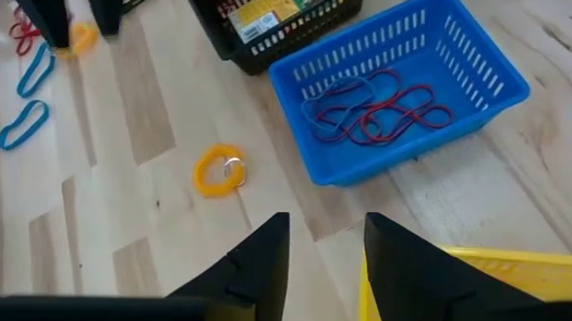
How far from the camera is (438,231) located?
0.259 meters

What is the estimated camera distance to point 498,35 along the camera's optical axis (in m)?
0.304

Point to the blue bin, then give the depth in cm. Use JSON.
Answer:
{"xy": [402, 72], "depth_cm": 31.1}

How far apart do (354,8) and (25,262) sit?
15.95 inches

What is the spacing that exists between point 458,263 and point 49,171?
0.428m

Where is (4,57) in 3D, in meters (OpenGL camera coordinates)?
(-0.379, 0.139, -0.482)

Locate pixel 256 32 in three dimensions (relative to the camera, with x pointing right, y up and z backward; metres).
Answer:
(-0.030, 0.132, -0.364)

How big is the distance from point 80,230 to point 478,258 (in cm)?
34.4

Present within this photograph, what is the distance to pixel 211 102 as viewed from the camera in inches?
14.18

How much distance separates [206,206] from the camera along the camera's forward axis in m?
0.318

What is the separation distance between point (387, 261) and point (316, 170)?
162 mm

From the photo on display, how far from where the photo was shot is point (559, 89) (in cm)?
27.3

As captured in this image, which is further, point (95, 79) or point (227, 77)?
point (95, 79)

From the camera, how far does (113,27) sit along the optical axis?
0.219 meters

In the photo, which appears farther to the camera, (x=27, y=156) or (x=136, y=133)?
(x=27, y=156)

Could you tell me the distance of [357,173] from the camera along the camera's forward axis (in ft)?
0.800

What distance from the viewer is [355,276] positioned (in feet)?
0.862

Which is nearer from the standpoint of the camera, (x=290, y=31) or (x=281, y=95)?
(x=281, y=95)
